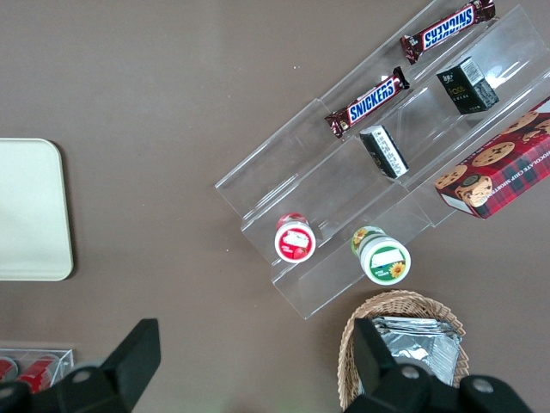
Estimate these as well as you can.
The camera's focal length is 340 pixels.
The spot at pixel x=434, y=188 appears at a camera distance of 50.0 cm.
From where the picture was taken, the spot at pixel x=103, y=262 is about 61.1 cm away.
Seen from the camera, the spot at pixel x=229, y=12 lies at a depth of 53.2 cm.
